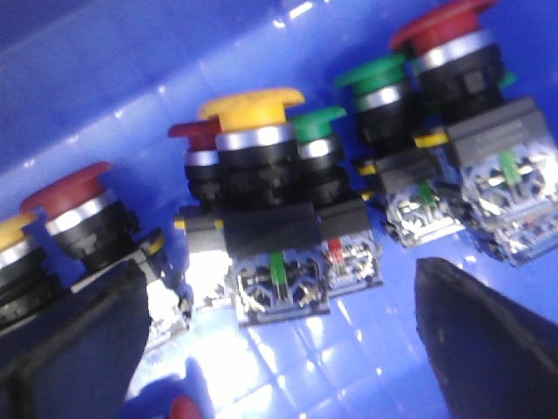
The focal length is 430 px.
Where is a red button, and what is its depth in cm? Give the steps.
Location: (66, 194)
Edges: (62, 179), (75, 206)
Size in the image = sqrt((75 - 62)**2 + (206 - 179)**2) = 30 px
Physical size ~ 1.1 cm
Distance = focal length * physical size / size in the image = 430 * 1.1 / 30 = 15.8 cm
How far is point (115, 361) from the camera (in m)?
0.091
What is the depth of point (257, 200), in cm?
14.9
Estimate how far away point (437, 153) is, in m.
0.162
